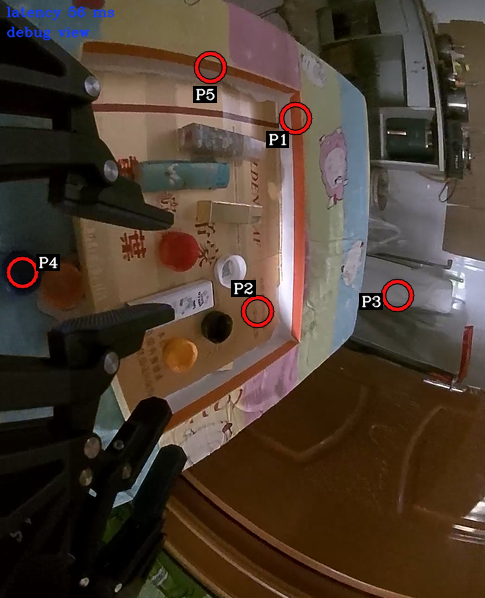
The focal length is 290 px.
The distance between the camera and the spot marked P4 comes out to 13.4 centimeters.
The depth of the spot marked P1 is 25.5 centimeters.
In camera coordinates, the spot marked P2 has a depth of 32.5 centimeters.
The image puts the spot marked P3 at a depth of 128.1 centimeters.
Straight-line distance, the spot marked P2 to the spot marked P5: 25.2 centimeters.
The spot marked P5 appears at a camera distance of 17.1 centimeters.
